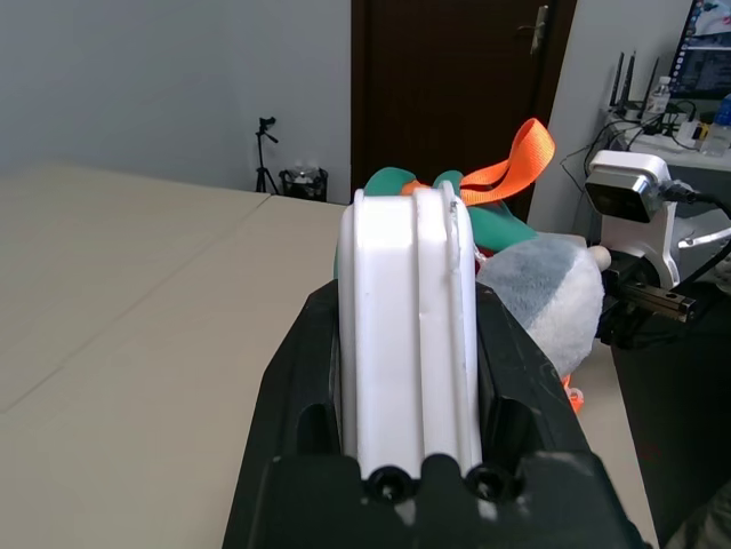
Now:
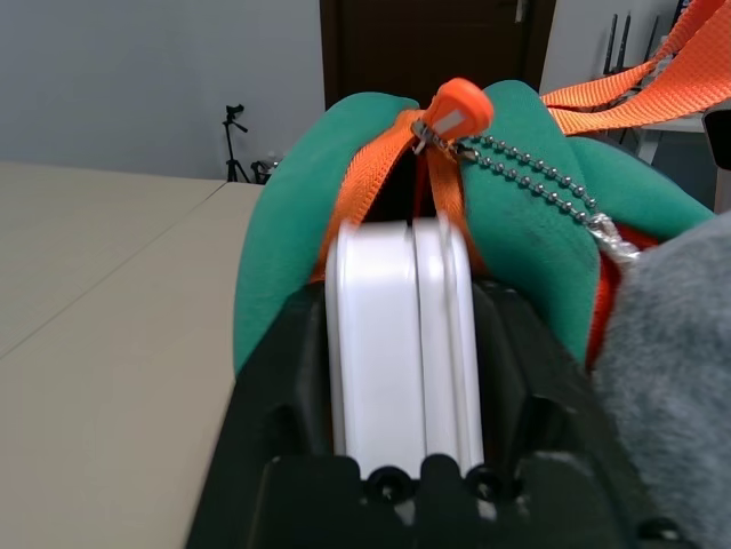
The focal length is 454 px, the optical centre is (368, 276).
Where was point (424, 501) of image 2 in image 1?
on the gripper
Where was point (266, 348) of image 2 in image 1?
on the gripper
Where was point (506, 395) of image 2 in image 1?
on the gripper
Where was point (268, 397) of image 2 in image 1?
on the gripper
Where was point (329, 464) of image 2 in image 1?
on the gripper
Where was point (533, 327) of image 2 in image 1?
on the gripper
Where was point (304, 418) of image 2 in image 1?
on the gripper
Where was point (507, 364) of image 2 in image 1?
on the gripper
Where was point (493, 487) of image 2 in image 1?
on the gripper
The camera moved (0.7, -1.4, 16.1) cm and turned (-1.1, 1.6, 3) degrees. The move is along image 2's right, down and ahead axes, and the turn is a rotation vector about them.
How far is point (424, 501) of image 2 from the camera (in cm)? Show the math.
In image 1: it moves with the camera, so can't triangulate
Depth by eye ≈ 6.1 cm
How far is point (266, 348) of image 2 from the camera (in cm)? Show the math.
In image 1: it moves with the camera, so can't triangulate
Depth by eye ≈ 8.8 cm
